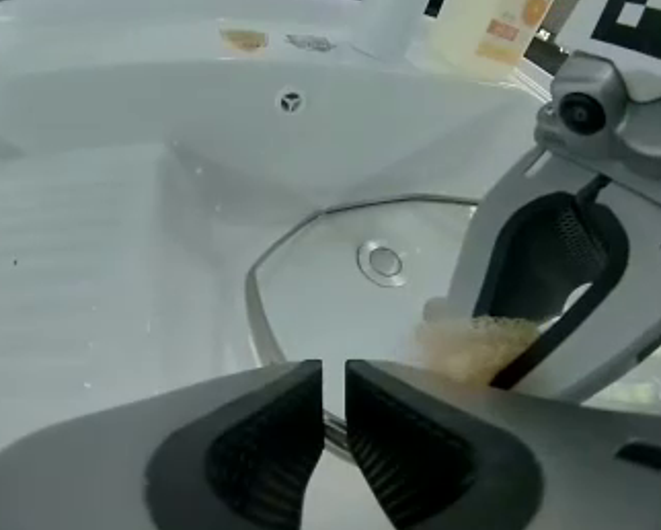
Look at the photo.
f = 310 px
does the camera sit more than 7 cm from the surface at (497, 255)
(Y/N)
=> Y
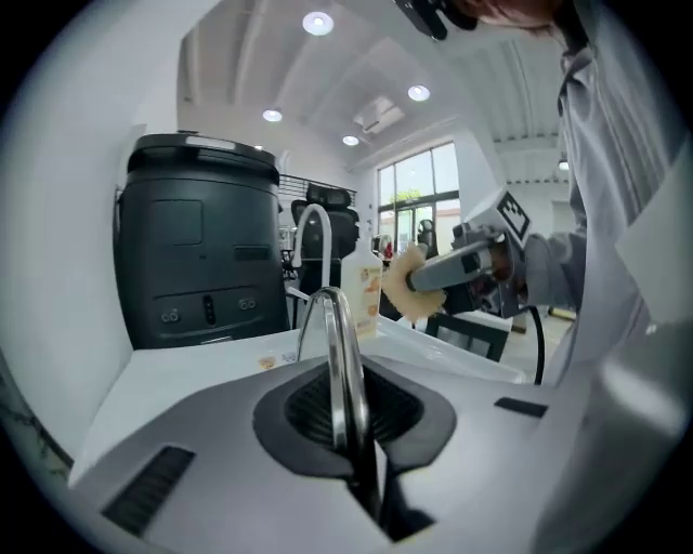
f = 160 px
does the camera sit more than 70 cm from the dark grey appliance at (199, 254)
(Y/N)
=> N
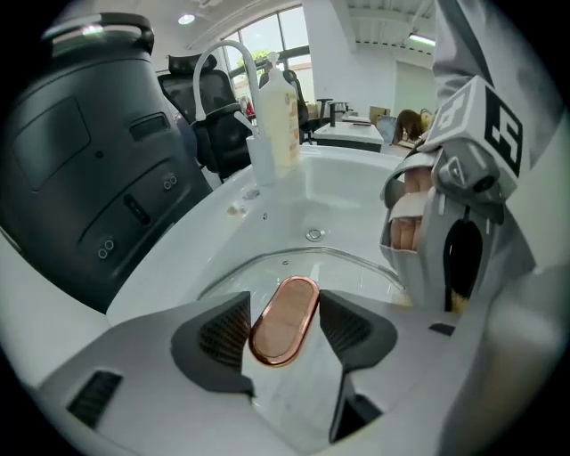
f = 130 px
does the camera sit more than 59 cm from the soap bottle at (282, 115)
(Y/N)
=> N
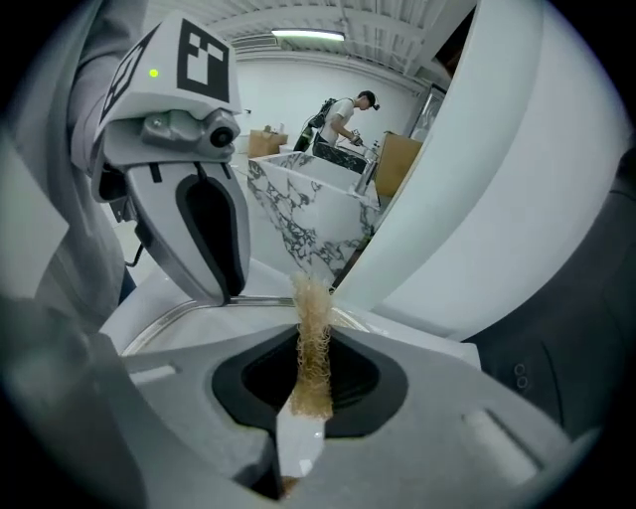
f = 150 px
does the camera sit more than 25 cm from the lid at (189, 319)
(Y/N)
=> N
